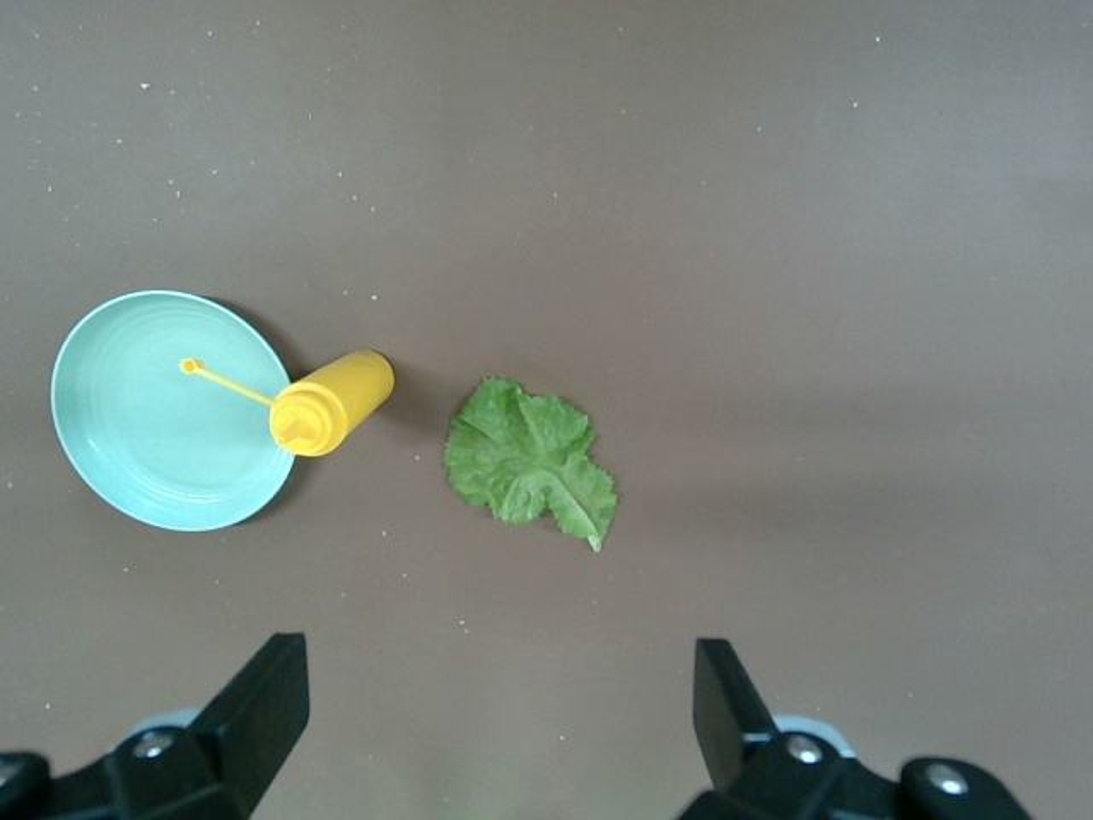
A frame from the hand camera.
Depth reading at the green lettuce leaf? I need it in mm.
548 millimetres
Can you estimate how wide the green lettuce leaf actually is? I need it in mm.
146 millimetres
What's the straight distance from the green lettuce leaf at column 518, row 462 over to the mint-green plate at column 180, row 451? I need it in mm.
286 millimetres
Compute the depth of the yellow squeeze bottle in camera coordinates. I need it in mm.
395 millimetres
